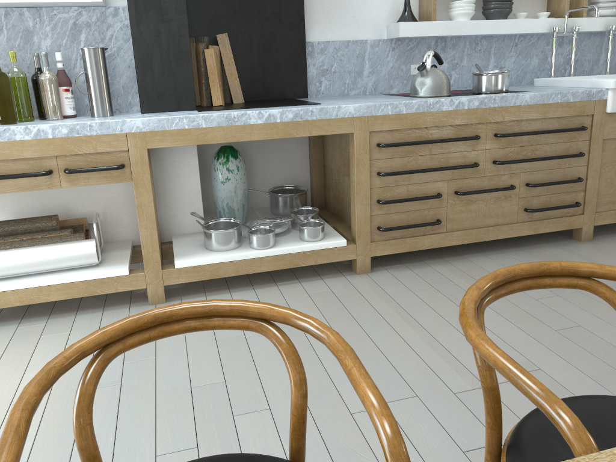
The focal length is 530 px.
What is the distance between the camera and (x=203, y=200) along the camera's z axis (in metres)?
3.68

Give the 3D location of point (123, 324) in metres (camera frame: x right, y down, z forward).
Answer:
(-0.34, 0.20, 0.97)

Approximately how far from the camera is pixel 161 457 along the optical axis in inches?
66.0

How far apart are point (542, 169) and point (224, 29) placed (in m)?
2.16

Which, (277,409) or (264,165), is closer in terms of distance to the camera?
(277,409)

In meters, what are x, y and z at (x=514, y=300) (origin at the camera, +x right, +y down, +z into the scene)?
(1.03, 0.43, 2.66)

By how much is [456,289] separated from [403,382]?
0.94 meters

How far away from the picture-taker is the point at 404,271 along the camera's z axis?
3089 mm

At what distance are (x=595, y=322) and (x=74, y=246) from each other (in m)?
2.49

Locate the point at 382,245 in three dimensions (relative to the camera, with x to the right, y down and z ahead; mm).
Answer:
(427, 173, 3066)

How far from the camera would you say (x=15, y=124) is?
2.49 metres

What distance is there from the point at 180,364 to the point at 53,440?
551 millimetres

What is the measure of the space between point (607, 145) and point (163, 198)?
276 centimetres

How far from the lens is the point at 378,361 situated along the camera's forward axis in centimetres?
217

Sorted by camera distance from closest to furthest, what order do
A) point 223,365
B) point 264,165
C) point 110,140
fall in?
point 223,365, point 110,140, point 264,165

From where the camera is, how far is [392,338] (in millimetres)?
2342

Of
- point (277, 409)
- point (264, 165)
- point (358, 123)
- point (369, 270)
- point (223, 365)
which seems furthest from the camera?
point (264, 165)

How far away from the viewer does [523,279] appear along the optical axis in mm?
1153

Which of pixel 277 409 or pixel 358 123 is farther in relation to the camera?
pixel 358 123

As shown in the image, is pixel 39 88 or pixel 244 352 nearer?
pixel 244 352

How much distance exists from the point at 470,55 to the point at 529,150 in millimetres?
1088

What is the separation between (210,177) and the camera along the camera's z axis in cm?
366

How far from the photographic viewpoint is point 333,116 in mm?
2801
